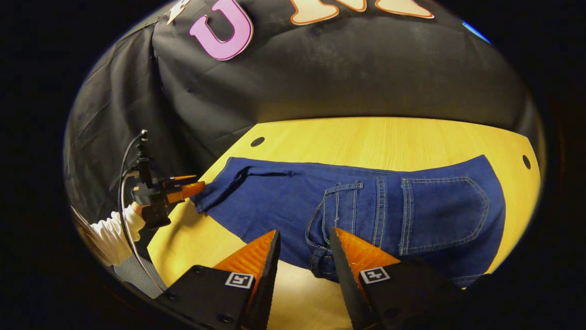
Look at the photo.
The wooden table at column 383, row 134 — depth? Around 32.7 centimeters
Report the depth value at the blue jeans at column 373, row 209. Around 17.6 centimeters
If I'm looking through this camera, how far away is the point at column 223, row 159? Around 54.4 centimeters
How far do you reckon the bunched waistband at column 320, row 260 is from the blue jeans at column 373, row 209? Around 9.5 centimeters
